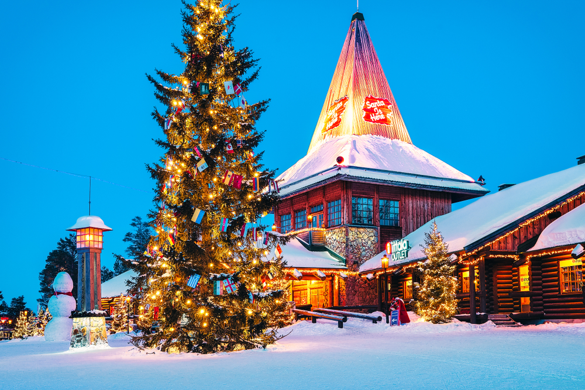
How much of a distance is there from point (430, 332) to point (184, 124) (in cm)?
1118

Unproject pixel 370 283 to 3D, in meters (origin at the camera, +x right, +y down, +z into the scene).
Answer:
(4.08, 4.65, 29.66)

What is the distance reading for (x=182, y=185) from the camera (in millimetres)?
13727

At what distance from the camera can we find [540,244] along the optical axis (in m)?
21.0

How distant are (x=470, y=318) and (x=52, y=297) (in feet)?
53.9

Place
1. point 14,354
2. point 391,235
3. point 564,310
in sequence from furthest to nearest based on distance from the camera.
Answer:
point 391,235 > point 564,310 > point 14,354

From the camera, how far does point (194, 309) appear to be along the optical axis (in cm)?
1303

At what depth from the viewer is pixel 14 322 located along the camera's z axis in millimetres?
43094

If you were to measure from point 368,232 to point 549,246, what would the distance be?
11.0 meters

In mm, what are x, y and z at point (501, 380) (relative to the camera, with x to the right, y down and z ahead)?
(3031, 2695, 8242)

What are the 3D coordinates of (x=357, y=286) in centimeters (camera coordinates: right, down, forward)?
(334, 474, 2928)

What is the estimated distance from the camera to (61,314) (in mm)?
22156

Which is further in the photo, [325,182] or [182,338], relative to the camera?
[325,182]

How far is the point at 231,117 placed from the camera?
1438cm

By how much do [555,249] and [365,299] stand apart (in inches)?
442

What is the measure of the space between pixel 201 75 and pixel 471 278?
12865 millimetres

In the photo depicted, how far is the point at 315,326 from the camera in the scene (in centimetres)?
2234

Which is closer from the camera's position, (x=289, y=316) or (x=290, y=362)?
(x=290, y=362)

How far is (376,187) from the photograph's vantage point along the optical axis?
3034 centimetres

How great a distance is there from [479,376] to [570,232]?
13.4m

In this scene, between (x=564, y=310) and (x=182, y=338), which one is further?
(x=564, y=310)

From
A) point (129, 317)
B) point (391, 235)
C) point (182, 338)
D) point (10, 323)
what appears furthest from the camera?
point (10, 323)

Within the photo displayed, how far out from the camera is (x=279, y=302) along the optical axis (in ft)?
44.1
